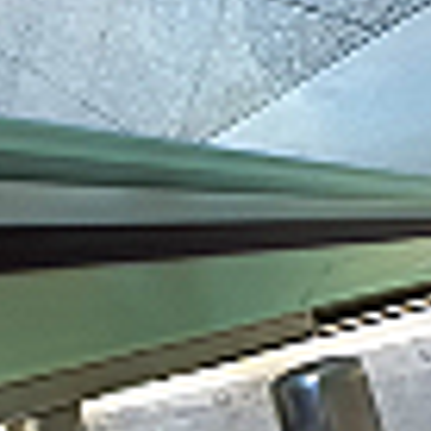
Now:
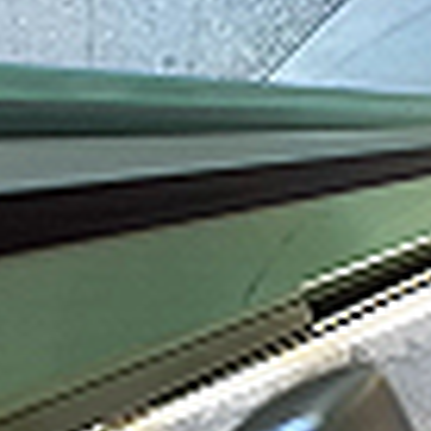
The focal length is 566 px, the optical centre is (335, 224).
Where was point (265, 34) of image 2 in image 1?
[276, 61]
